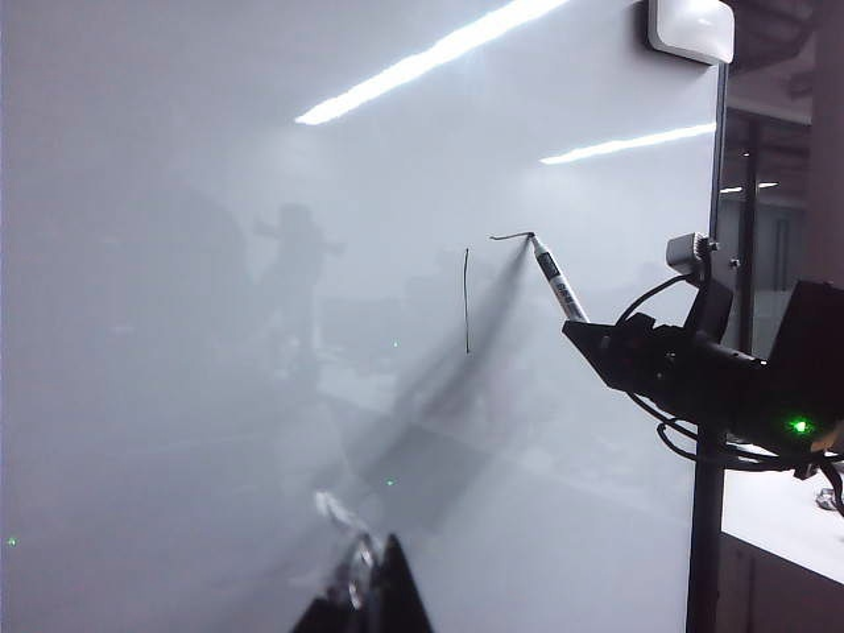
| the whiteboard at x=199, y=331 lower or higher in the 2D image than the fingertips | higher |
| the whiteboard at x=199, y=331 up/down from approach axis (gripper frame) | down by 14.0 cm |
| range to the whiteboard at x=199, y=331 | 43.5 cm |
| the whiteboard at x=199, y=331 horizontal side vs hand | left |
